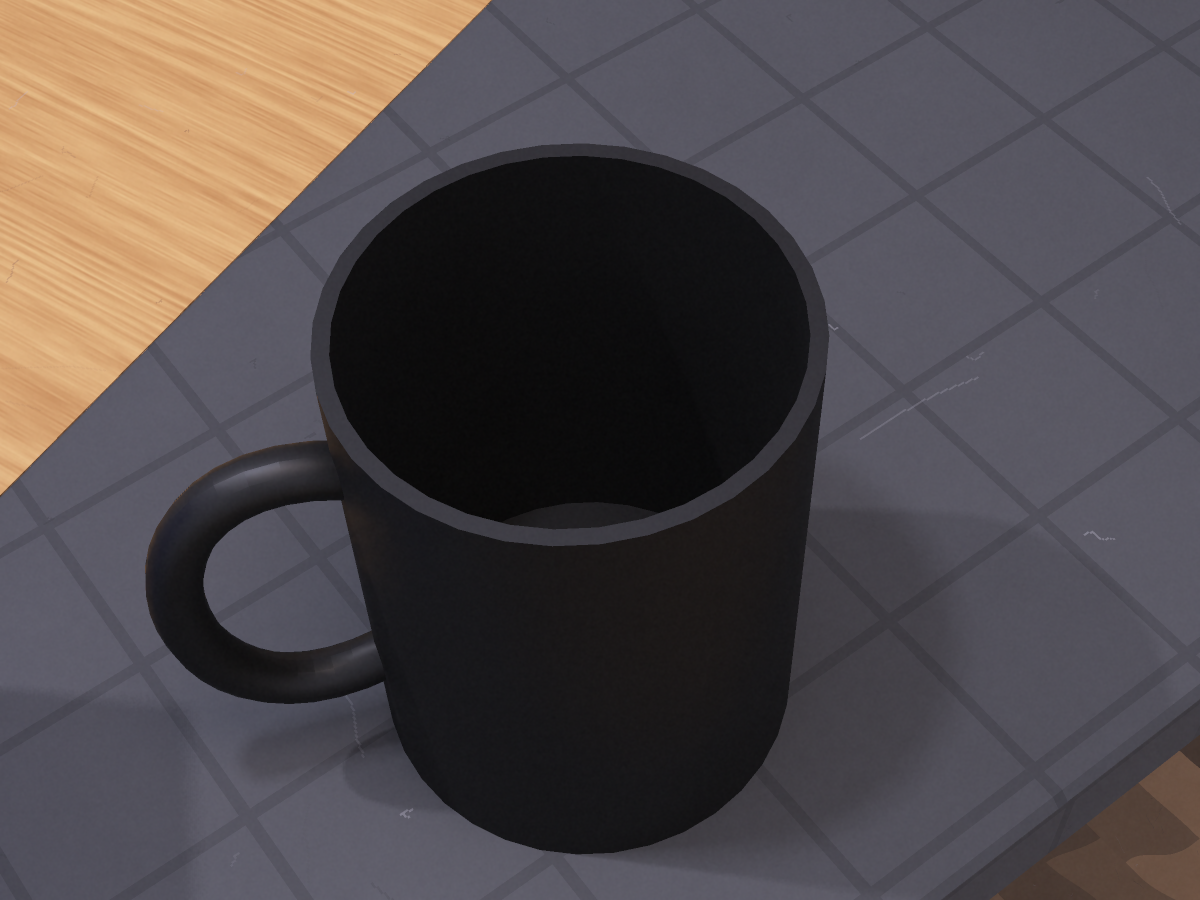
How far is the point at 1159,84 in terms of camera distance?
0.49m

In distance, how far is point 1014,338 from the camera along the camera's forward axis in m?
0.45

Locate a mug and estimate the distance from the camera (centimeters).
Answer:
(549, 412), 38.8 centimeters

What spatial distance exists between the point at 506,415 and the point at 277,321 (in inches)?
3.63

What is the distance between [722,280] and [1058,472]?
119 millimetres

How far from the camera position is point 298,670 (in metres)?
0.36

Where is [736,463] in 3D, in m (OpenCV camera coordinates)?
(0.027, 0.003, 0.379)

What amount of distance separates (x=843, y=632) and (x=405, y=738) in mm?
94

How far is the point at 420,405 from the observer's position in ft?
1.19

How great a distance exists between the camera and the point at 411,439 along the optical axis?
0.37 metres

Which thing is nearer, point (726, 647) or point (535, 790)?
point (726, 647)

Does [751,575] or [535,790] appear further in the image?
[535,790]

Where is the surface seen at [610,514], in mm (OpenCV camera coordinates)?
(2, 14, 414)

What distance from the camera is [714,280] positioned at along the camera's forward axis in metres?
0.34

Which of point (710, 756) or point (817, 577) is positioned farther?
point (817, 577)

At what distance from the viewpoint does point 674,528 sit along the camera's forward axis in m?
0.28

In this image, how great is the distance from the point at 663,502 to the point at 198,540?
0.407 feet

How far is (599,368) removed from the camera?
1.238ft
